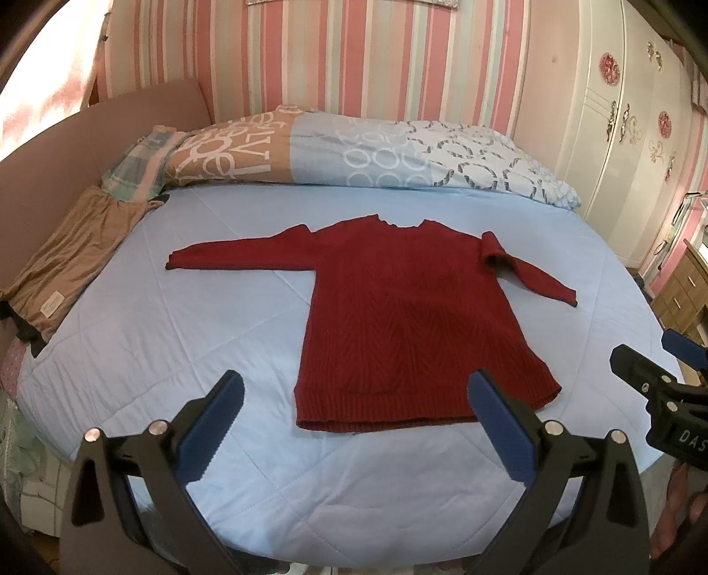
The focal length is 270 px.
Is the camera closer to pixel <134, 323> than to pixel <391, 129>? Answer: Yes
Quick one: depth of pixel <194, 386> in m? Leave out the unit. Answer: 0.369
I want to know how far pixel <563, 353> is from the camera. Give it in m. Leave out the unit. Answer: 0.432
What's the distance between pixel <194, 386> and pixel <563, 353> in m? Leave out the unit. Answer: 0.693
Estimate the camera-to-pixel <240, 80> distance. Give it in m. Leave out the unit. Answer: 1.329
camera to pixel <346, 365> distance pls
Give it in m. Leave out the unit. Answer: 0.406
